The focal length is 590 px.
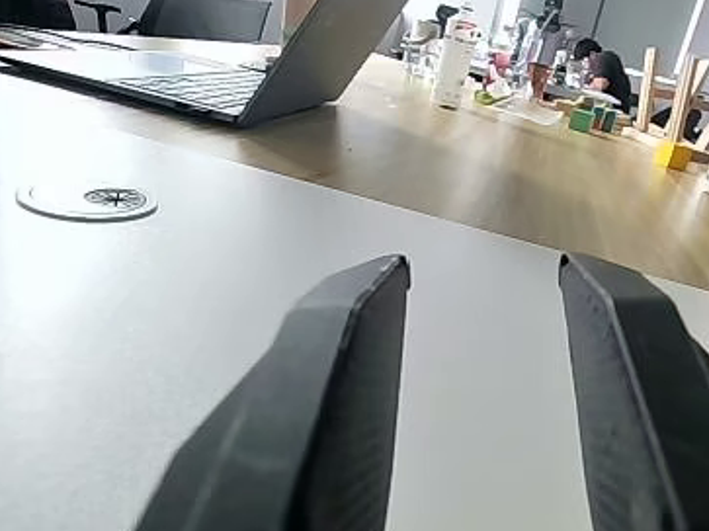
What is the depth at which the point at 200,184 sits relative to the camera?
16.45 inches

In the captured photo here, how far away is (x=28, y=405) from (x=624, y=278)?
175 millimetres

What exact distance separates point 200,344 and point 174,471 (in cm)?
17.8

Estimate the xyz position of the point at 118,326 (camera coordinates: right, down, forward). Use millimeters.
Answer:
(-84, 22, 239)

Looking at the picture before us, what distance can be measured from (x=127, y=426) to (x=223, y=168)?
0.30 m

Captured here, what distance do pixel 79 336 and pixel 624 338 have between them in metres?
0.21

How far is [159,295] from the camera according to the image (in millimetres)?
267

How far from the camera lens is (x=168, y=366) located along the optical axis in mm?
220

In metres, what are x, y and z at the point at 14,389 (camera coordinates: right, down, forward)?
(-0.097, 0.036, 0.197)

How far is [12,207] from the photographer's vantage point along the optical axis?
1.064 feet

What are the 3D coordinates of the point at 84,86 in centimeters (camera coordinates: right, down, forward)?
(-26.6, -18.1, 66.0)

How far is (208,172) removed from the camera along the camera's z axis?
0.45 meters

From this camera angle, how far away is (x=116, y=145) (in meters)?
0.46

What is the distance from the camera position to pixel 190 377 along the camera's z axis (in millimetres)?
216

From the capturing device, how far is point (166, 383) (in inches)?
8.30

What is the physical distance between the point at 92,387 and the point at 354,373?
0.16m

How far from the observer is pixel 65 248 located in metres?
0.29
